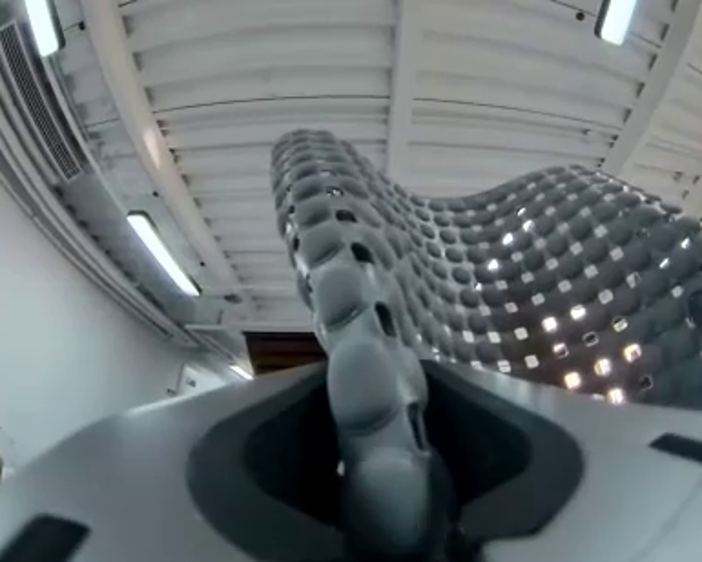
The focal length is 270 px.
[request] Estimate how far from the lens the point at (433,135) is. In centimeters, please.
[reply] 157.9 cm
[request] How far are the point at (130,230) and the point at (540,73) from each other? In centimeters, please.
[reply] 363.3 cm
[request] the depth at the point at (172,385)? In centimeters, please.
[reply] 400.4 cm
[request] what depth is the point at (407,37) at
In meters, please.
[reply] 1.000 m
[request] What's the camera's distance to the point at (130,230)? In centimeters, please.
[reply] 235.3 cm
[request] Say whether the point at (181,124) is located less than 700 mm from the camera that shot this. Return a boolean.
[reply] false
